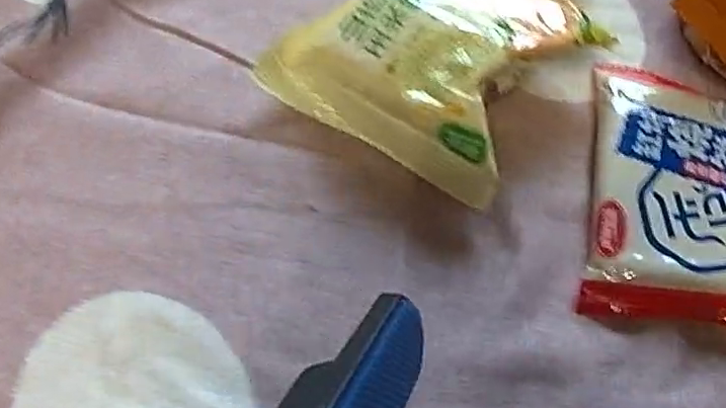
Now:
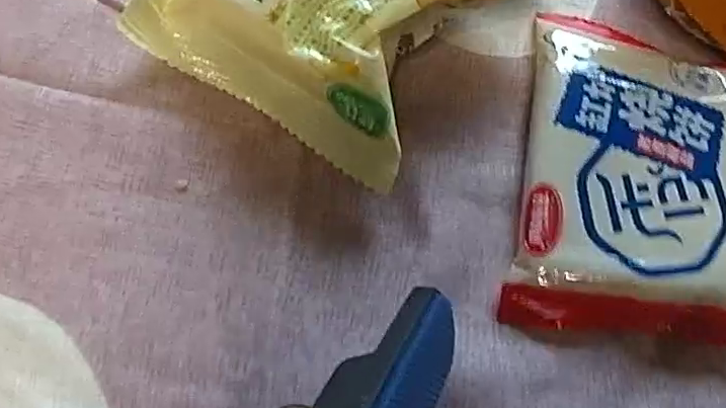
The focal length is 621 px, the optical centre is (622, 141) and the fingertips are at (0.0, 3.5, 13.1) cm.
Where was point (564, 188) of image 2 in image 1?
[627, 204]
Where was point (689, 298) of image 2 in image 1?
out of view
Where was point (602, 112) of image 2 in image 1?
[655, 143]
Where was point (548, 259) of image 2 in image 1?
[617, 260]
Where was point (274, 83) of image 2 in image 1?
[389, 124]
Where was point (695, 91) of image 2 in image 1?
out of view
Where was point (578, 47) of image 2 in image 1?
[631, 91]
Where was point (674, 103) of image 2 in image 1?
[713, 134]
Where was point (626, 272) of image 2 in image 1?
[681, 270]
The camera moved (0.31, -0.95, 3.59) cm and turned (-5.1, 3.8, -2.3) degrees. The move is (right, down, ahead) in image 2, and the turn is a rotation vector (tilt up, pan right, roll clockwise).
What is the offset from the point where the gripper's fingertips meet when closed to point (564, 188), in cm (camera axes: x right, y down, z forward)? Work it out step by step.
In image 1: (627, 204)
Lens distortion: small
With the camera's turn undone = (627, 204) rotated by (5.1, -3.8, 2.3) degrees = (584, 148)
Parallax in y = 148 - 188 = -40 px
Pixels from centre = 148 - 141 = 7 px
Depth = (focal length × move down - pixels from centre × move ahead) / parallax = (621 × (-0.95) - 7 × 3.59) / (-40) = (-589.95 - 25.13) / (-40) = -615.08 / (-40) = 15.4 cm
Right of the camera = (x - centre x) × depth / focal length = (564 - 622) × 15.4 / 621 = -1.4 cm
Down from the camera = (y - centre y) × depth / focal length = (188 - 141) × 15.4 / 621 = 1.2 cm
From the fingertips = (right, down, depth) - fingertips = (-1.4, 1.2, 15.4) - (0.0, 3.5, 13.1) = (-1.4, -2.3, 2.3) cm
Between the fingers? no
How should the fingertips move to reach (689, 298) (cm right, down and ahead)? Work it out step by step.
In image 1: out of view, so can't triangulate
Depth ≈ 14.9 cm
Right of the camera = (x - centre x) × depth / focal length = (689 - 622) × 14.9 / 621 = 1.6 cm
Down from the camera = (y - centre y) × depth / focal length = (298 - 141) × 14.9 / 621 = 3.8 cm
From the fingertips = (right, down, depth) - fingertips = (1.6, 3.8, 14.9) - (0.0, 3.5, 13.1) = (1.6, 0.3, 1.8) cm
Between the fingers? no
